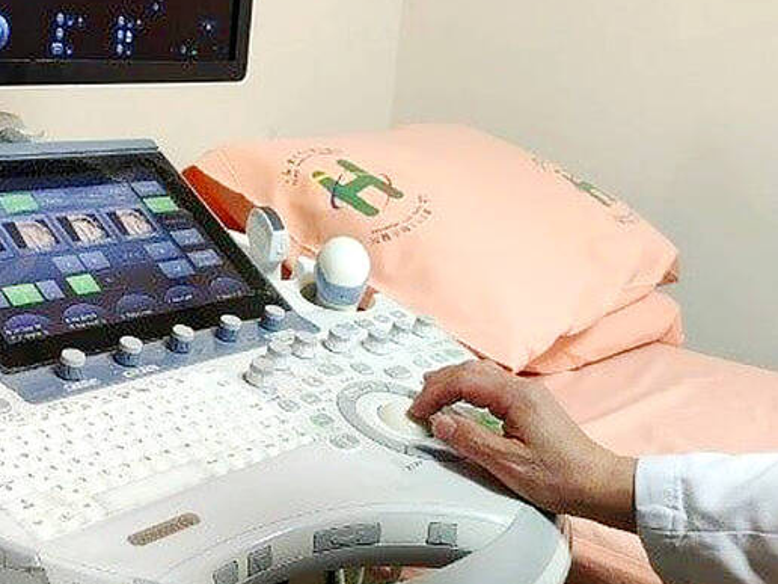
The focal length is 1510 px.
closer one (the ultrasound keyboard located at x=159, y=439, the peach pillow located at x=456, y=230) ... the ultrasound keyboard
